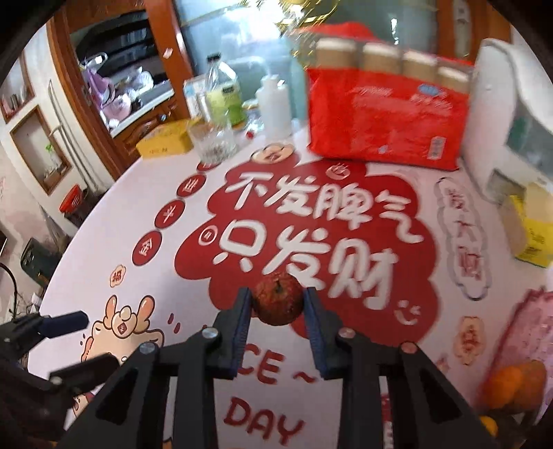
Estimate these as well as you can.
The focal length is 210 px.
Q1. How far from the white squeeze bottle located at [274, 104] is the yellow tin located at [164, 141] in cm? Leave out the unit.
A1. 27.3

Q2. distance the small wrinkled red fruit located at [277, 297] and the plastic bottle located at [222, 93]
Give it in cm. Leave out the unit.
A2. 43.0

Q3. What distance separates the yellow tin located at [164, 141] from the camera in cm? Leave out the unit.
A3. 41.2

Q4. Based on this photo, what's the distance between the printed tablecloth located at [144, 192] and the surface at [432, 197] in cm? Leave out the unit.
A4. 52.0

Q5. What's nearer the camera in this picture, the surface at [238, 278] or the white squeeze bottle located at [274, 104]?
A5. surface at [238, 278]

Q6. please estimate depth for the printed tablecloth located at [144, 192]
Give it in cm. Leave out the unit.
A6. 36.5

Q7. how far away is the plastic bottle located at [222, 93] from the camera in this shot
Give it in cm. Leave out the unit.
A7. 35.6

